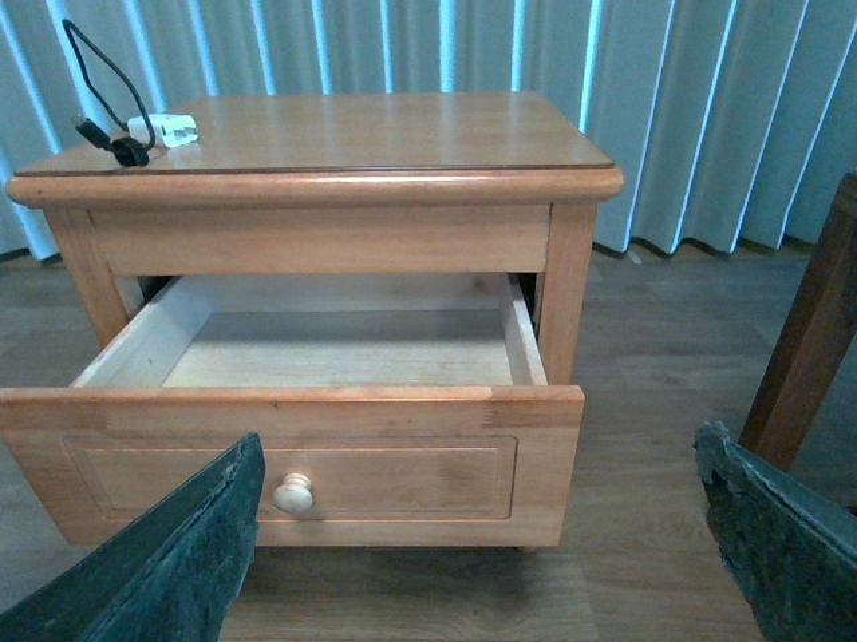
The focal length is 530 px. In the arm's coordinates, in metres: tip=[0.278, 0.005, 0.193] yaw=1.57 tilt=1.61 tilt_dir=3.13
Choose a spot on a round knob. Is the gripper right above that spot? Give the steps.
Round knob: pixel (292, 498)
Where the gripper would land: below the picture
Offset right in the picture ≈ -0.099 m
Offset up in the picture ≈ 0.166 m
Picture right, in the arm's axes = (cos(yaw), sin(yaw)) = (cos(1.57), sin(1.57)) = (0.001, 1.000)
Picture up, in the arm's axes = (-sin(yaw), cos(yaw)) = (-1.000, 0.001)
Move = offset right · picture right + offset up · picture up = -0.099 · (0.001, 1.000) + 0.166 · (-1.000, 0.001) = (-0.166, -0.099) m
Target = tip + move = (0.278, 0.005) + (-0.166, -0.099) = (0.112, -0.094) m
Length of the move = √((-0.166)² + (-0.099)²) = 0.193 m
Lined up (within 0.02 m)? 0.193 ≥ 0.02, so no
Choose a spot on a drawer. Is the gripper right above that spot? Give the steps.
Drawer: pixel (435, 361)
Where the gripper would land: below the picture
Offset right in the picture ≈ -0.008 m
Offset up in the picture ≈ 0.365 m
Picture right, in the arm's axes = (cos(yaw), sin(yaw)) = (cos(1.57), sin(1.57)) = (0.001, 1.000)
Picture up, in the arm's axes = (-sin(yaw), cos(yaw)) = (-1.000, 0.001)
Move = offset right · picture right + offset up · picture up = -0.008 · (0.001, 1.000) + 0.365 · (-1.000, 0.001) = (-0.365, -0.008) m
Target = tip + move = (0.278, 0.005) + (-0.365, -0.008) = (-0.087, -0.003) m
Length of the move = √((-0.365)² + (-0.008)²) = 0.365 m
Lined up (within 0.02 m)? 0.365 ≥ 0.02, so no
